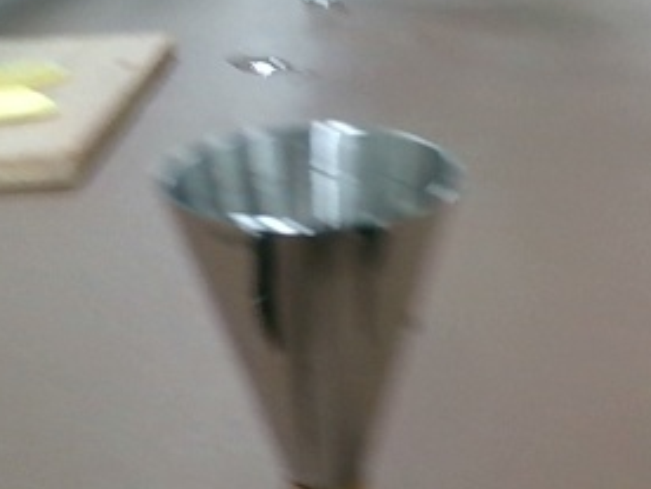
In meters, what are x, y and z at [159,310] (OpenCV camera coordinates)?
(-0.062, 0.025, 0.359)

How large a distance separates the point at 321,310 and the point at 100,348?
22.0 centimetres

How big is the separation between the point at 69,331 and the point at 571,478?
191 millimetres

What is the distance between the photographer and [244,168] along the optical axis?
15.3 cm

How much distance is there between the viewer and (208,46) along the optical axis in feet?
2.743

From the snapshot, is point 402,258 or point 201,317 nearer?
point 402,258

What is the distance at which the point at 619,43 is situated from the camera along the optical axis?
79.6 cm

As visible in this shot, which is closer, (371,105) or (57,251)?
(57,251)

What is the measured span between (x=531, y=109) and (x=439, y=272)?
26.8 cm

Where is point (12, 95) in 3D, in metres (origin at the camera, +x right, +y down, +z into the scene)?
(-0.189, -0.091, 0.588)

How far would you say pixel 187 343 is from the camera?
333 mm

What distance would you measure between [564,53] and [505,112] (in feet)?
0.643

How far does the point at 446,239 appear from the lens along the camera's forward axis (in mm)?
408

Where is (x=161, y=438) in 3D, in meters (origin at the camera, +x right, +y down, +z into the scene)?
(-0.048, 0.057, 0.280)

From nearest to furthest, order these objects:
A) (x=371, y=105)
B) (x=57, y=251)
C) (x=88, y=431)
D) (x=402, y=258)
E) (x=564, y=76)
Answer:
(x=402, y=258)
(x=88, y=431)
(x=57, y=251)
(x=371, y=105)
(x=564, y=76)

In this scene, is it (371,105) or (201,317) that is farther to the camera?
(371,105)

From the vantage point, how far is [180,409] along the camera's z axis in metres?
0.293

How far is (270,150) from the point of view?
0.156 meters

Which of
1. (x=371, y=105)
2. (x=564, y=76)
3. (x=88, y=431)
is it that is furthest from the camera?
(x=564, y=76)

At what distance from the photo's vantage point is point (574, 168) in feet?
1.596

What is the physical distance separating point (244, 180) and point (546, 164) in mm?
372

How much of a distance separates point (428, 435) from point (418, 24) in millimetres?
700

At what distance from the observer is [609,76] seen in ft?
2.239
